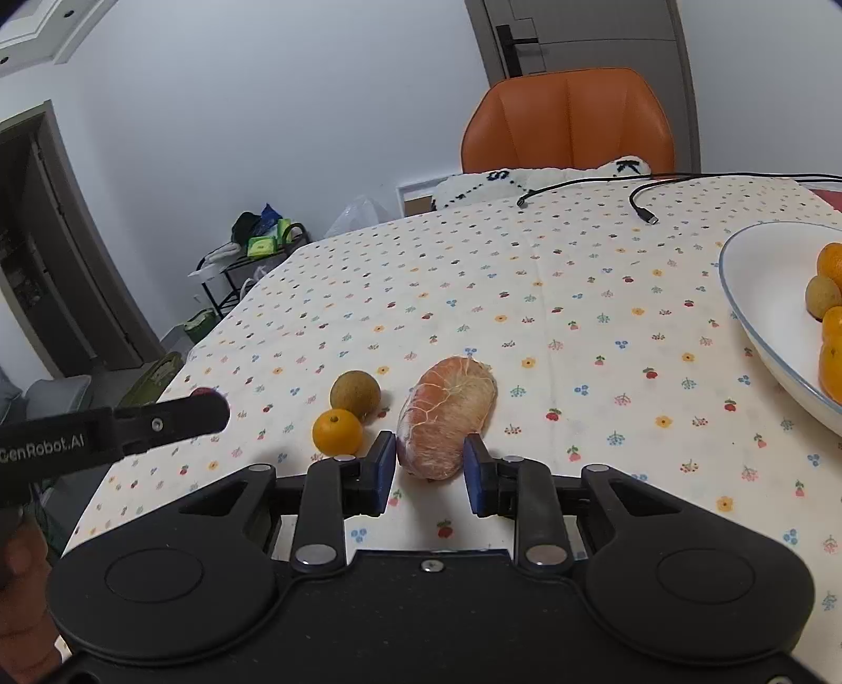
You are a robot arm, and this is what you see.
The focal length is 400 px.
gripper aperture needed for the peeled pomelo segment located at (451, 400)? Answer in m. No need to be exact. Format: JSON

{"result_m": 0.04}

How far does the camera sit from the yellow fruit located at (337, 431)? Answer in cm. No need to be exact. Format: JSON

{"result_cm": 18}

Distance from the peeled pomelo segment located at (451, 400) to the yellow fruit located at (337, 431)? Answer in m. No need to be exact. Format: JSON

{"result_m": 0.06}

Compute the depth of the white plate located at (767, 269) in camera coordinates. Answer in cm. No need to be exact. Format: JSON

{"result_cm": 18}

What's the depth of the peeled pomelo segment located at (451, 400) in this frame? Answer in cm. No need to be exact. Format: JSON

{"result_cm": 18}

